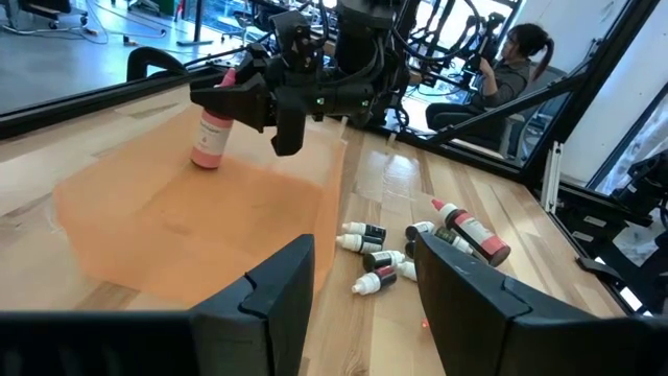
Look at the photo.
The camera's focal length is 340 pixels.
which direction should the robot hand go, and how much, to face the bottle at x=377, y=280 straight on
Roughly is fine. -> Right: 26 mm, down: 124 mm.
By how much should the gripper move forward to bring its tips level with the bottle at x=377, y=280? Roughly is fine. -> Roughly 164 mm.
